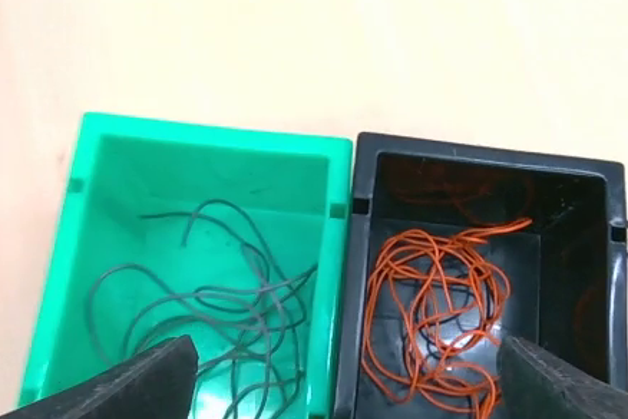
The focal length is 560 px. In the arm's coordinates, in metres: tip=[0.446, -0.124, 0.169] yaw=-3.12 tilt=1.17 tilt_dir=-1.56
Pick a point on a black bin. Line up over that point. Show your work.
Black bin: pixel (594, 293)
Where the gripper would land: (352, 383)
Gap right in the picture ≈ 0.109 m
Gap up in the picture ≈ 0.041 m
Picture right, in the arm's axes = (cos(yaw), sin(yaw)) = (cos(-3.12), sin(-3.12)) = (-1.000, -0.022)
Picture up, in the arm's axes = (-sin(yaw), cos(yaw)) = (0.022, -1.000)
Move = gap right × picture right + gap up × picture up = 0.109 × (-1.000, -0.022) + 0.041 × (0.022, -1.000) = (-0.108, -0.043) m
Goal = tip + move = (0.446, -0.124) + (-0.108, -0.043) = (0.338, -0.167) m
Length of the move = √((-0.108)² + (-0.043)²) = 0.116 m
Lined up already (within 0.02 m)? 0.116 ≥ 0.02, so no
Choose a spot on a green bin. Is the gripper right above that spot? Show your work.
Green bin: pixel (78, 293)
Where the gripper would land: (352, 383)
Gap right in the picture ≈ -0.127 m
Gap up in the picture ≈ 0.044 m
Picture right, in the arm's axes = (cos(yaw), sin(yaw)) = (cos(-3.12), sin(-3.12)) = (-1.000, -0.022)
Picture up, in the arm's axes = (-sin(yaw), cos(yaw)) = (0.022, -1.000)
Move = gap right × picture right + gap up × picture up = -0.127 × (-1.000, -0.022) + 0.044 × (0.022, -1.000) = (0.128, -0.041) m
Goal = tip + move = (0.446, -0.124) + (0.128, -0.041) = (0.574, -0.165) m
Length of the move = √(0.128² + (-0.041)²) = 0.134 m
Lined up (within 0.02 m)? 0.134 ≥ 0.02, so no
